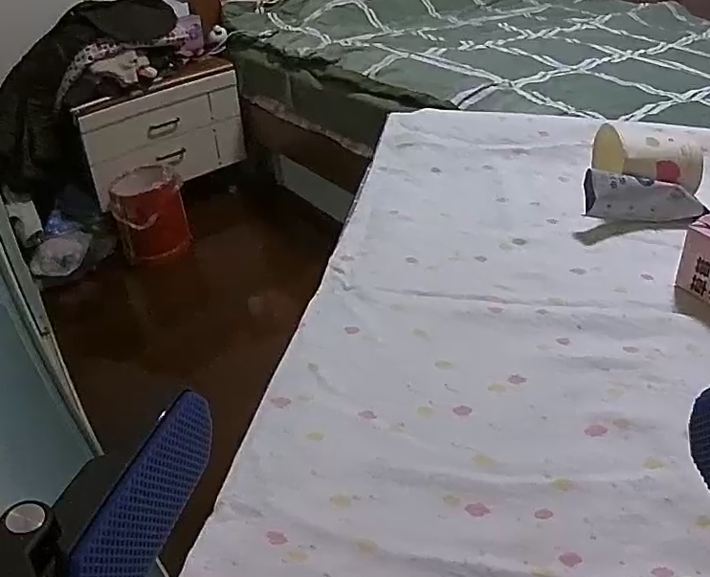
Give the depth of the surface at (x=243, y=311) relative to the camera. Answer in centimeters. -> Approximately 165.8 cm.
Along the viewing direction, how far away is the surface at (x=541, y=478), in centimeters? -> Approximately 27.1 cm.
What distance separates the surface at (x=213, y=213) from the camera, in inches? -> Approximately 83.9 in.
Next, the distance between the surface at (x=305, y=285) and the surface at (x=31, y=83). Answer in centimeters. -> Approximately 119.2 cm.
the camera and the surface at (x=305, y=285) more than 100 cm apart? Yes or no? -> Yes.
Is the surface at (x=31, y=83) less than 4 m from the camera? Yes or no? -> Yes.
